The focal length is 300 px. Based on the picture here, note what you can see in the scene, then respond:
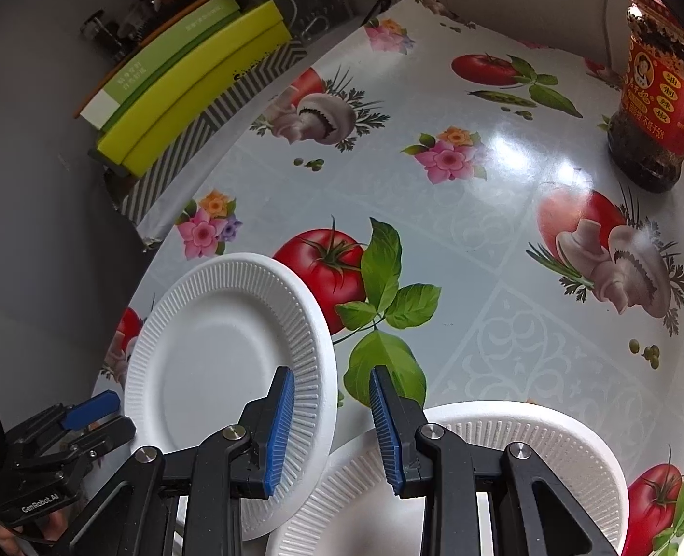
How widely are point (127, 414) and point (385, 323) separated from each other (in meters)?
0.197

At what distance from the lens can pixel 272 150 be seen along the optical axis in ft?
0.707

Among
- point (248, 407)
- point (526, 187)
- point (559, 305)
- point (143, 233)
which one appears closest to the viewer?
point (248, 407)

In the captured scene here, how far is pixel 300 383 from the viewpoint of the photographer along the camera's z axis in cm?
13.0

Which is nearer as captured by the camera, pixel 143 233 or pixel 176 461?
pixel 176 461

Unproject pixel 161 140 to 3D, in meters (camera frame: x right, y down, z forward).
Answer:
(-0.200, -0.161, 0.265)

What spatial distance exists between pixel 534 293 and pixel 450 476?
0.334 ft

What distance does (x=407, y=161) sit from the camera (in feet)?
0.593

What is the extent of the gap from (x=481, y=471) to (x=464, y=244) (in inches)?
4.38

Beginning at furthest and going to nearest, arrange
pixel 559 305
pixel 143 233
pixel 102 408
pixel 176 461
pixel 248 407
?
pixel 143 233, pixel 102 408, pixel 559 305, pixel 248 407, pixel 176 461

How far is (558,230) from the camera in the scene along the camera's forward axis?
12.9 cm

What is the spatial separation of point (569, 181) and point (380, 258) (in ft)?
0.435

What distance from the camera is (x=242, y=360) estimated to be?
162 mm

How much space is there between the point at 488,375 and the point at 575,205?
0.369ft

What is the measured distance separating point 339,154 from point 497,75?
17.0 centimetres

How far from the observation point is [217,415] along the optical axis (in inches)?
6.04

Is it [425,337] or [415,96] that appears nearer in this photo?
[425,337]

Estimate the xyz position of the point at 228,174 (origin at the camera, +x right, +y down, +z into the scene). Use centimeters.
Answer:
(-8.7, -8.2, 21.0)

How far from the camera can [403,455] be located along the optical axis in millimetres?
70

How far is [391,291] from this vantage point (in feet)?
0.489

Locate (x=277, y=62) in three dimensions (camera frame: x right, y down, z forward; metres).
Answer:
(-0.080, -0.286, 0.311)

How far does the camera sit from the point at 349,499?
103 mm

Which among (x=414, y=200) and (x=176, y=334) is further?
(x=176, y=334)
